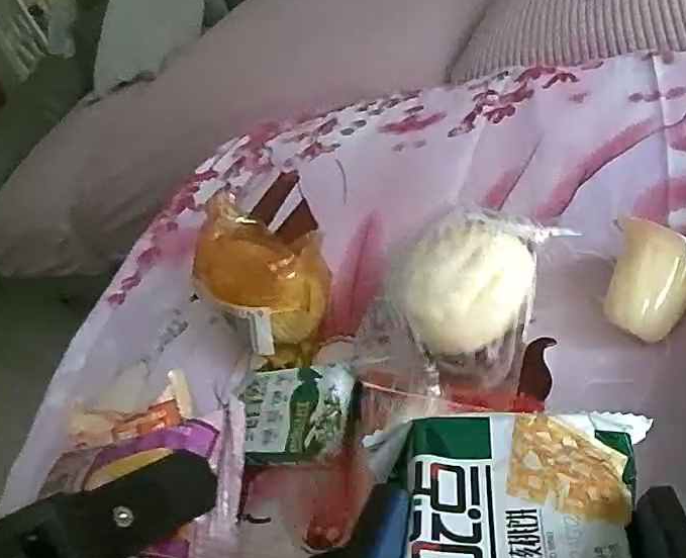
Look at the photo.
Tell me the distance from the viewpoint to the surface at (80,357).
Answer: Roughly 18 in
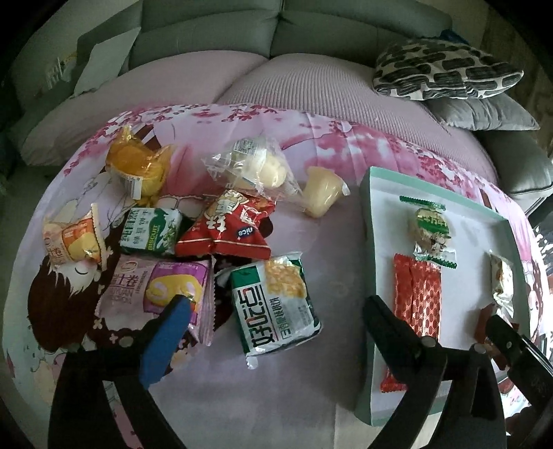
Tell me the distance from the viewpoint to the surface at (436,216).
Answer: Roughly 7 in
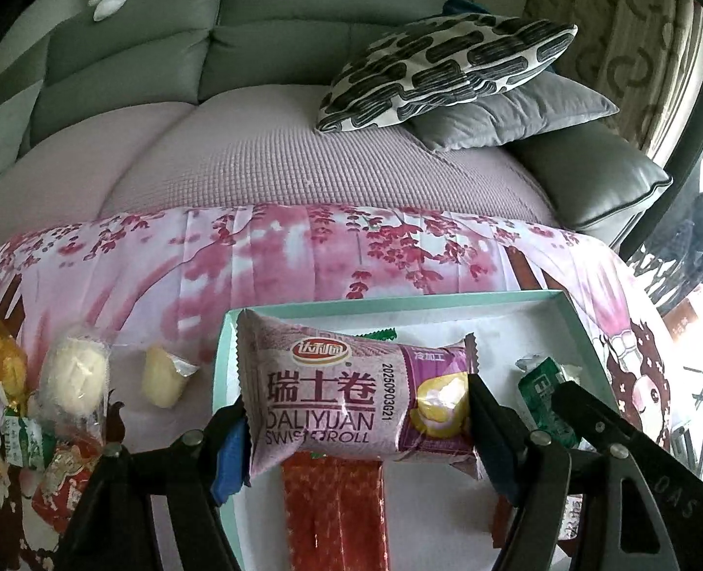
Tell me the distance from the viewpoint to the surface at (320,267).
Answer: Roughly 10 in
